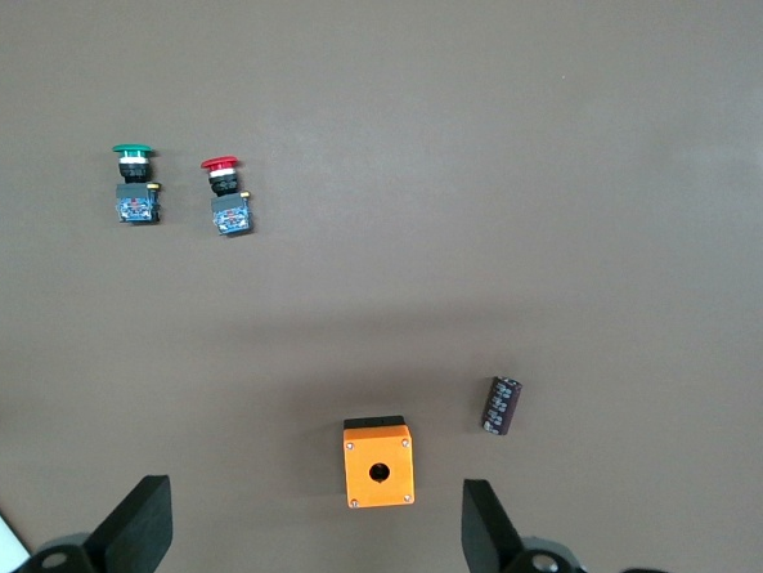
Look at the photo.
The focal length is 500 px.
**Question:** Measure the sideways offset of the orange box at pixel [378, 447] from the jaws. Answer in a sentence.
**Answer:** The horizontal offset in the image from the tool tip to the orange box at pixel [378, 447] is 4.0 centimeters to the right.

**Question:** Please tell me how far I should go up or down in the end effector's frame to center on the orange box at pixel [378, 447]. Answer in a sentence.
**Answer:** The gripper's vertical error to the orange box at pixel [378, 447], expressed in its own frame, is 12.9 centimeters down.

